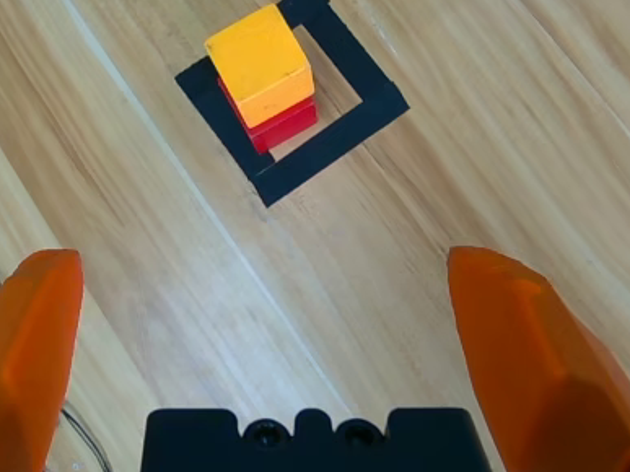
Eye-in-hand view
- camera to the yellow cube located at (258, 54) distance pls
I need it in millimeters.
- ~308 millimeters
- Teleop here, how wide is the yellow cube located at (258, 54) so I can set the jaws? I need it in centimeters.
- ~4.0 centimeters
